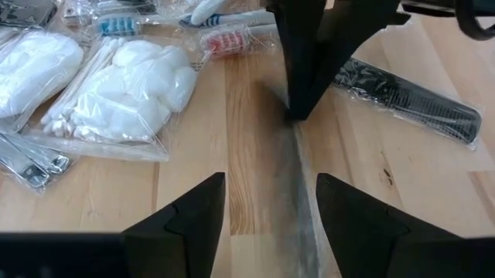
**If the gripper moves 5 centimetres in the direction it points, is it still short of the grey strip near column 303, row 192, or not? Write 1 for yes and 0 for no.**
0

**Am I to the right of the grey strip near column 303, row 192, meaning I should slide left? Write 1 for yes and 0 for no.**
0

